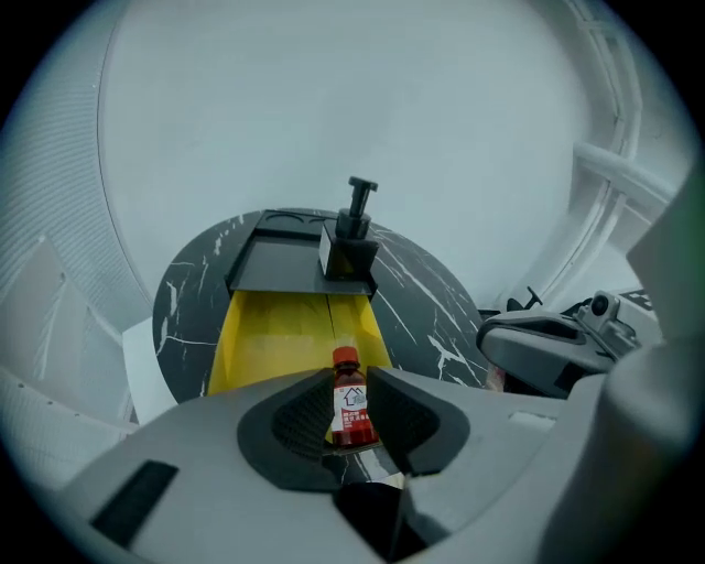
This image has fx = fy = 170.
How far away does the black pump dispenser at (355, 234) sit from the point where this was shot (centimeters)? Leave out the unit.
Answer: 21
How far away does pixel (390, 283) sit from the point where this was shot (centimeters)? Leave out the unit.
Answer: 39
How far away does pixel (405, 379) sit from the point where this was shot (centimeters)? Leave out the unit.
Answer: 9
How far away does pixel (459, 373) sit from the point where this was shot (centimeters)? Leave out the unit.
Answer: 24
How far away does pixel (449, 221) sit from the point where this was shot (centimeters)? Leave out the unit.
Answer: 89
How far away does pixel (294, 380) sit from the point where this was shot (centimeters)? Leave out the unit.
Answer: 9
